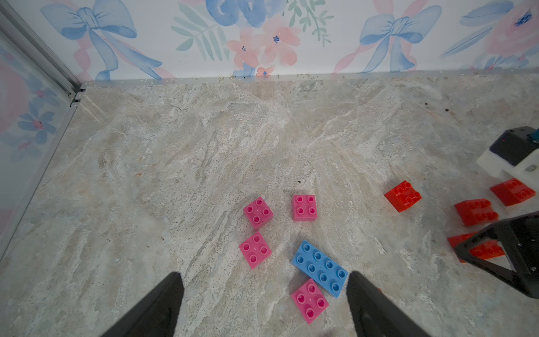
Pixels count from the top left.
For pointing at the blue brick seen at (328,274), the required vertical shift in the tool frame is down.
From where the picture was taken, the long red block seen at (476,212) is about 10.6 inches away.
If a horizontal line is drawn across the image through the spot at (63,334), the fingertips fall above it.
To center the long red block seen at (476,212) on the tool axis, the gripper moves 11.9 inches right and 3.2 inches down.
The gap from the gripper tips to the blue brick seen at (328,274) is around 6.7 inches.
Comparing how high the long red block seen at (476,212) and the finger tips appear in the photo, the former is higher.
